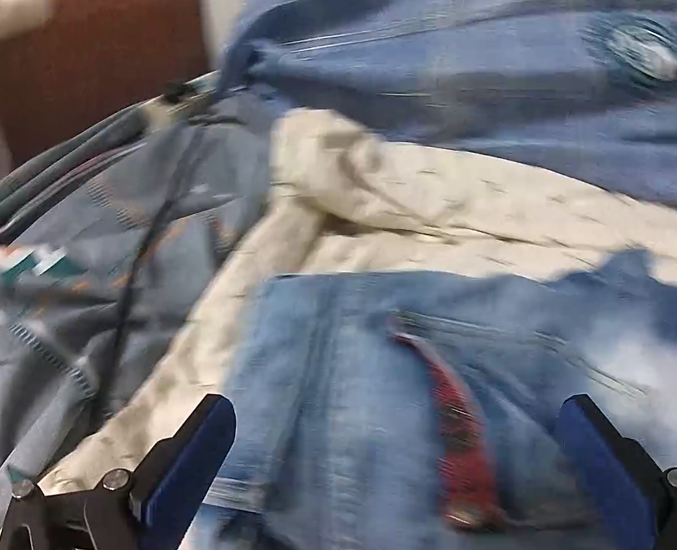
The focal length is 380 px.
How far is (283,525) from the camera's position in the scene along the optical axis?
0.129 m

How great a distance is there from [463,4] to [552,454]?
0.471 m

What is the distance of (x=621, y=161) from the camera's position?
30.7 centimetres

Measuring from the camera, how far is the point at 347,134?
0.371 meters

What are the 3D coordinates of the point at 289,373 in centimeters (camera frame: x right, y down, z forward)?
(-2.7, 5.1, 19.6)

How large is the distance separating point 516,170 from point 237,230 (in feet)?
0.963

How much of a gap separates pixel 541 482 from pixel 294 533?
0.104m

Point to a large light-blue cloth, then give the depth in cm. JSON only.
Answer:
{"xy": [552, 47], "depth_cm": 31.9}

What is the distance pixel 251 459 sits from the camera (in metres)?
0.159

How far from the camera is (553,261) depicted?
29.4cm

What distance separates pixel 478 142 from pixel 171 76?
2.398 ft

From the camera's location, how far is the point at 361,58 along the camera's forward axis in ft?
1.389

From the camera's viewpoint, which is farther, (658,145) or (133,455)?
(658,145)

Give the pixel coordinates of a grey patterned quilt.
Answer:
(54,283)

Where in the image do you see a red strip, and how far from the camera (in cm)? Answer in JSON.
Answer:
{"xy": [453, 408], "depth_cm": 15.5}

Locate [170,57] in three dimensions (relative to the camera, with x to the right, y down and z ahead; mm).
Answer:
(-409, -501, 727)

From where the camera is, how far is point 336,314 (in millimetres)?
219

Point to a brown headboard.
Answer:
[98, 47]

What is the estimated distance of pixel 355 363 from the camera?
7.44 inches

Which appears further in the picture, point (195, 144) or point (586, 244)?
point (195, 144)

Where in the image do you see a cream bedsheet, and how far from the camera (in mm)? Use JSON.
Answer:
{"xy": [459, 208], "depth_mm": 374}

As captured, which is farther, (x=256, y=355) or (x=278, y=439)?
(x=256, y=355)
